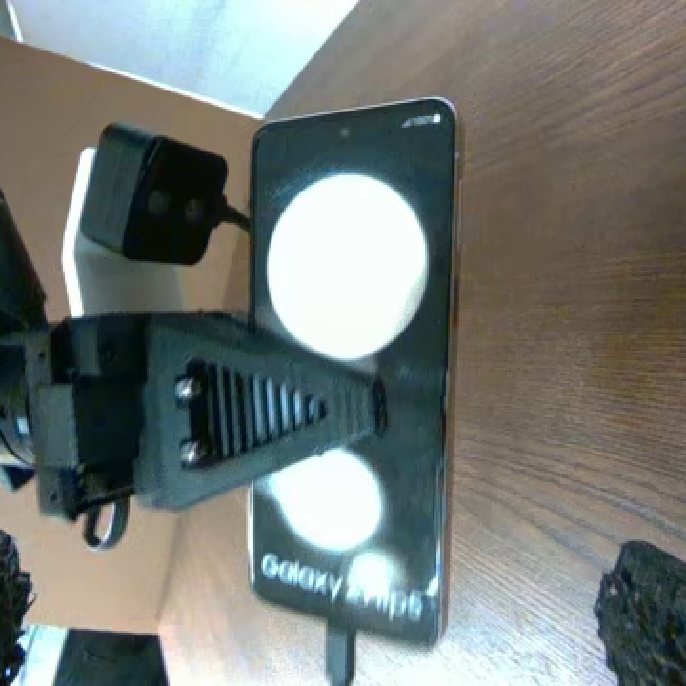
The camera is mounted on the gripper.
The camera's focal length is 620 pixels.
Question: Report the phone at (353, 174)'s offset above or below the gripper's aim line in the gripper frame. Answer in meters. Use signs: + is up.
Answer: 0.039

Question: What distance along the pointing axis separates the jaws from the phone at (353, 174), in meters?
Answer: 0.120

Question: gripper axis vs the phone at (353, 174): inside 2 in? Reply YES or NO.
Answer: YES.

